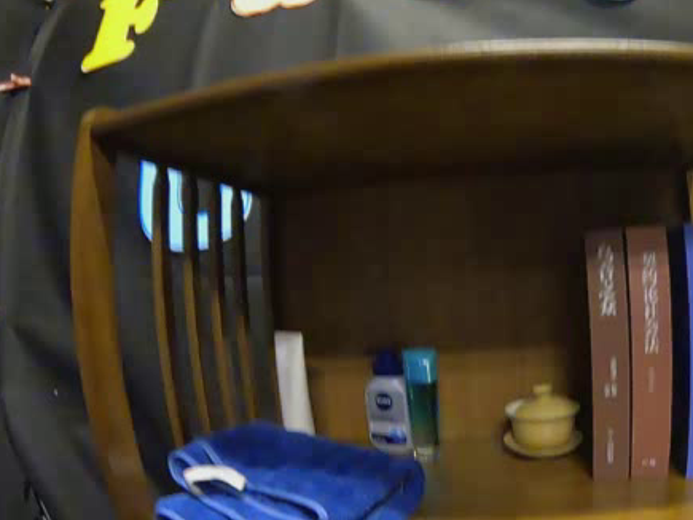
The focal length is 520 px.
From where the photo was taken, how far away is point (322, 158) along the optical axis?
0.514 m

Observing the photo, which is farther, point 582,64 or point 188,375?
point 188,375

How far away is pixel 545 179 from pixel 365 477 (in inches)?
17.64

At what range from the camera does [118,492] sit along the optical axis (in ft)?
1.109

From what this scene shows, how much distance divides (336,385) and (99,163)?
0.432 metres

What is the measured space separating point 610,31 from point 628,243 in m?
0.850

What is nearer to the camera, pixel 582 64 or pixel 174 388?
pixel 582 64

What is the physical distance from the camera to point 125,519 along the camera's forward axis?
334mm

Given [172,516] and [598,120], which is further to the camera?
[598,120]

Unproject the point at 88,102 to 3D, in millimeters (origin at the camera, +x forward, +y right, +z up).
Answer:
(1185, -697, 478)

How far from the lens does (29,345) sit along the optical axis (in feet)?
3.594

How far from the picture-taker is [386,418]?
0.575m

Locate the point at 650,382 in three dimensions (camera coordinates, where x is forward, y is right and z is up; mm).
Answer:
(394, 268, -122)

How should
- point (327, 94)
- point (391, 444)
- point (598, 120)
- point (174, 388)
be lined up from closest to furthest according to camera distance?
1. point (327, 94)
2. point (598, 120)
3. point (174, 388)
4. point (391, 444)

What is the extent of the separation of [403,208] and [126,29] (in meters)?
1.122

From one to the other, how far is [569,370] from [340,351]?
0.944 feet

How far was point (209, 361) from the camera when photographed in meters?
0.515

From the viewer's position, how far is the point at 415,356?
53.7cm

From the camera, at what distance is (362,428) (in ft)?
2.088

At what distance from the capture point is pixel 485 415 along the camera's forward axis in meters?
0.590

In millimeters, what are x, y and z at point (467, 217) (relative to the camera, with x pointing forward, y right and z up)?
(625, 145, 61)

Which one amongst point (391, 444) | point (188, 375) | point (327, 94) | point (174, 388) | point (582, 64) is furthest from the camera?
point (391, 444)

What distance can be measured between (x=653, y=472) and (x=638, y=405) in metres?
0.080
